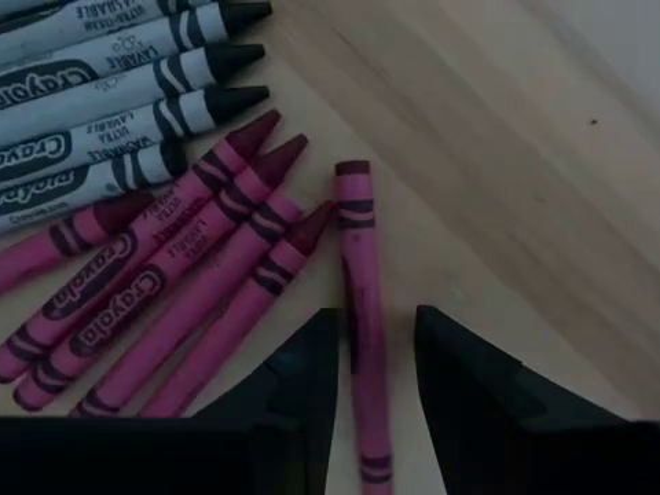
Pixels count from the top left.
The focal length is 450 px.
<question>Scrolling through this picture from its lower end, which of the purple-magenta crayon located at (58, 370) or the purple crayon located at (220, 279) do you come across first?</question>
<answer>the purple-magenta crayon</answer>
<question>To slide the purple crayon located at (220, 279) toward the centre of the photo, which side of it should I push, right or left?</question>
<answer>left</answer>
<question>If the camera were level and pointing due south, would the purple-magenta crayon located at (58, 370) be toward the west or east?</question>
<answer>east</answer>
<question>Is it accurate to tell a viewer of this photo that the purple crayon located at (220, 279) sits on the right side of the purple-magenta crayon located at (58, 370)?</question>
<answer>yes</answer>
